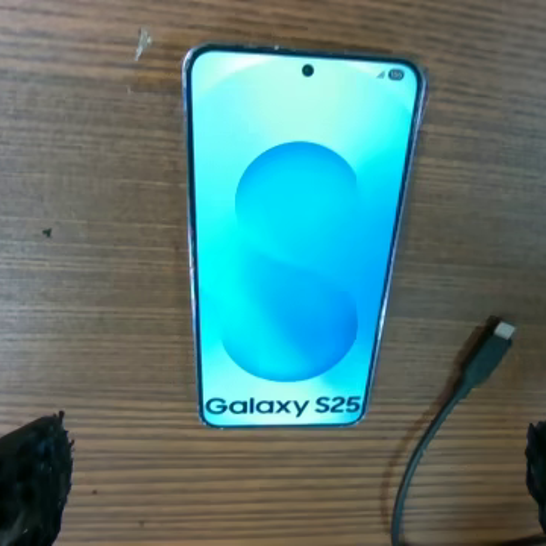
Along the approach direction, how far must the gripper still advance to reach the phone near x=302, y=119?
Approx. 83 mm
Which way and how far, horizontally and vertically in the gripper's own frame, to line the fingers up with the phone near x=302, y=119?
1 mm to the left / 49 mm up
